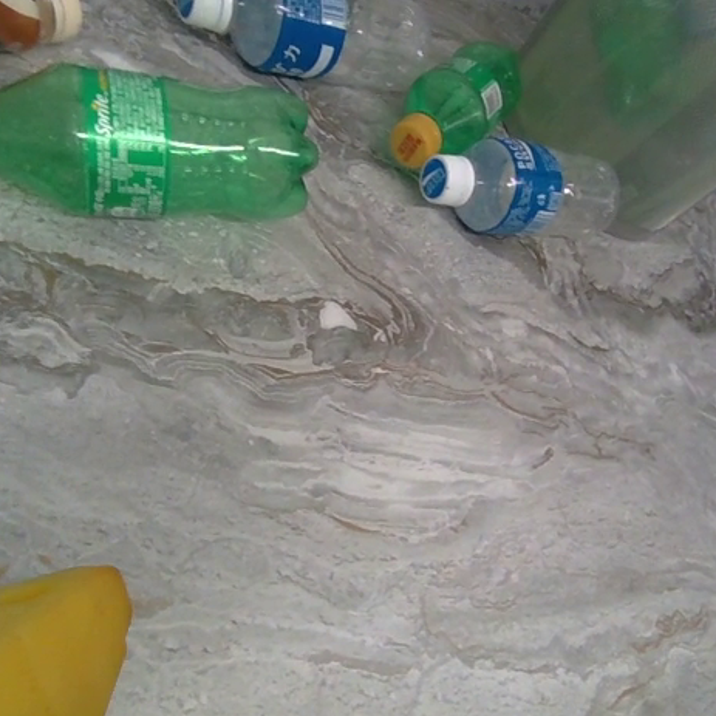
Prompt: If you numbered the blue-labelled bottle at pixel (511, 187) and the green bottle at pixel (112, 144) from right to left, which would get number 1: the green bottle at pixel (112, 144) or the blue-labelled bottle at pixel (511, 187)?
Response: the blue-labelled bottle

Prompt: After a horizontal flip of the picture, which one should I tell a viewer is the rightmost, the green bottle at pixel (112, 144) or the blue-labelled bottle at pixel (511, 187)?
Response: the green bottle

